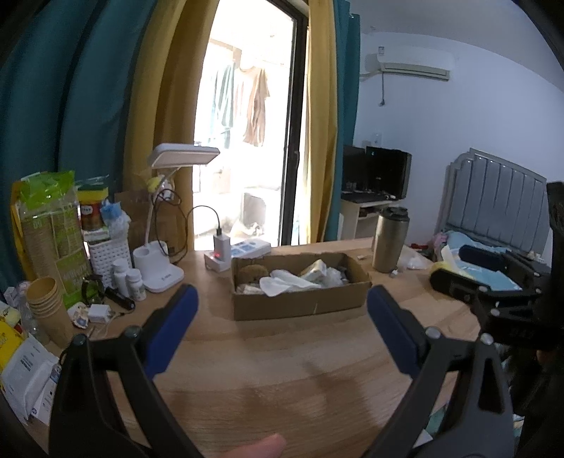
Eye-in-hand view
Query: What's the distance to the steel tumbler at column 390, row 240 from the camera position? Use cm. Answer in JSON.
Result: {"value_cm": 49.0}
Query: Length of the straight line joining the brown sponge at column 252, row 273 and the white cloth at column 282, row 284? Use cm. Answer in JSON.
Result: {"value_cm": 8.1}
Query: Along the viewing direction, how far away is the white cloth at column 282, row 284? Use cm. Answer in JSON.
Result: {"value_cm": 35.6}
